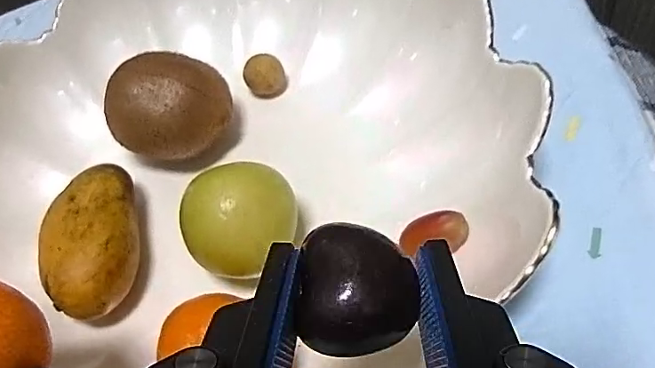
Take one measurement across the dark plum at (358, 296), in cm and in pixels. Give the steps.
Actual size ~ 2.7 cm
Endpoints: (353, 358), (365, 227)
Size in pixels = sqrt((365 - 353)**2 + (358 - 227)**2) = 132 px
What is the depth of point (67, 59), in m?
0.279
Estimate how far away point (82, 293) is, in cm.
18.9
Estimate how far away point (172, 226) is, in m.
0.243
